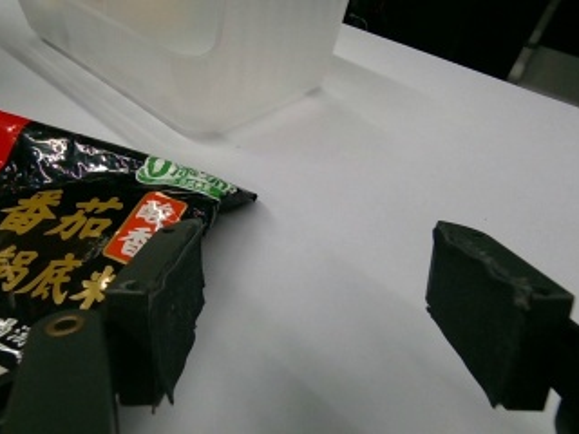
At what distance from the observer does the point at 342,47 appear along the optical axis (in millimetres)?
368

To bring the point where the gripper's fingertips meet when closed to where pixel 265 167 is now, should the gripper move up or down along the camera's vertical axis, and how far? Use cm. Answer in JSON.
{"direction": "up", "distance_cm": 3.5}

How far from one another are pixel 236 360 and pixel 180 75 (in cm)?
14.5

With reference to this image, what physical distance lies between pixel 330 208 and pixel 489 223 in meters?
0.087

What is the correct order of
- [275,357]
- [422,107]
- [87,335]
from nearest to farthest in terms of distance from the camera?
[87,335] < [275,357] < [422,107]

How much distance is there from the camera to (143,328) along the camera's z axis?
0.065 meters

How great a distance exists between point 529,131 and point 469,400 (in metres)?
0.232

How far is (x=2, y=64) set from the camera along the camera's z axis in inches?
10.74

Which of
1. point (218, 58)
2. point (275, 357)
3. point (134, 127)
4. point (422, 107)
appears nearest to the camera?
point (275, 357)

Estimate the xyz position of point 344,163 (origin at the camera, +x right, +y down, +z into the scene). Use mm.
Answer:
(33, -32, 236)

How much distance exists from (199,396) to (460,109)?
0.279 m

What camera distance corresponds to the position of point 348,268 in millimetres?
178

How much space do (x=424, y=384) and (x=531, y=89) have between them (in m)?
1.633

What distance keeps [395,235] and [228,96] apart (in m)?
0.119

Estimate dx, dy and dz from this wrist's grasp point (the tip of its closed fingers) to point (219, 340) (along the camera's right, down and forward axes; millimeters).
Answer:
(-31, 39, 33)

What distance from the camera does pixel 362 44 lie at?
37.9 cm

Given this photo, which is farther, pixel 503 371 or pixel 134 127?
pixel 134 127

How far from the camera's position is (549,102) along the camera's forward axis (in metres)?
0.340

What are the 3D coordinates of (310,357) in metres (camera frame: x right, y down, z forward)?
(0.008, 0.052, 0.145)

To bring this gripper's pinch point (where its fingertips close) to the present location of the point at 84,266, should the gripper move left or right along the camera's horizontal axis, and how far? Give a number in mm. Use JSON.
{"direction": "left", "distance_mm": 73}

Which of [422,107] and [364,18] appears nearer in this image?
[422,107]

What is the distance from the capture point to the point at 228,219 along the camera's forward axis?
0.624ft

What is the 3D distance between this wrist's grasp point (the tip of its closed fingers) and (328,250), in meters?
0.073

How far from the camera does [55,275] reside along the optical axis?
0.124m

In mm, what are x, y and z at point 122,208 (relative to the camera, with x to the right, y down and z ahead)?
(-62, -3, 144)

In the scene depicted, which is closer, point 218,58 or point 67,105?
point 218,58

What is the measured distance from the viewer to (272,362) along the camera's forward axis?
0.142 meters
